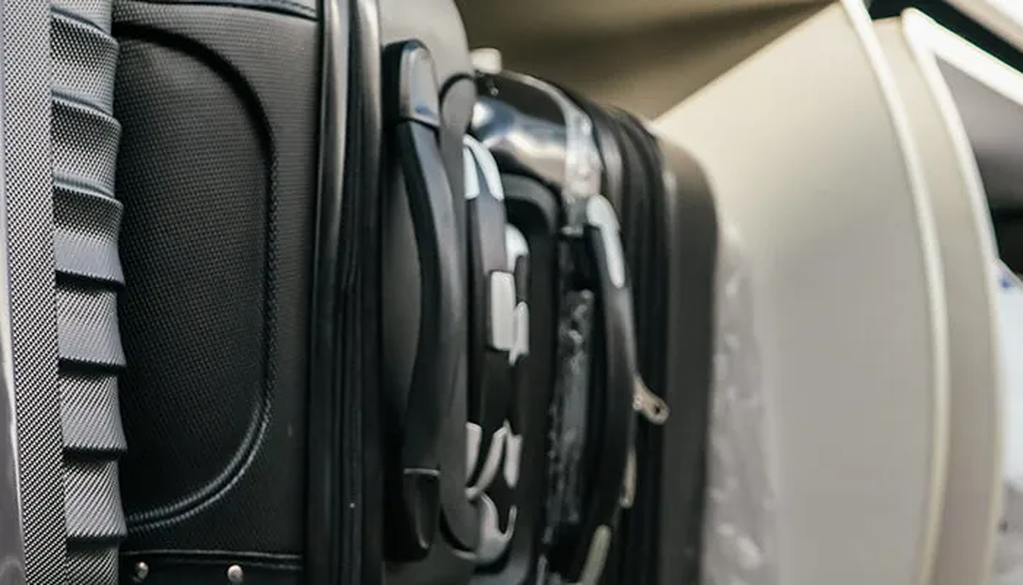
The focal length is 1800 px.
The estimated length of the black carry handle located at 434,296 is 21.0 cm.
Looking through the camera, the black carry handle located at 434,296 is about 73.5 cm away.
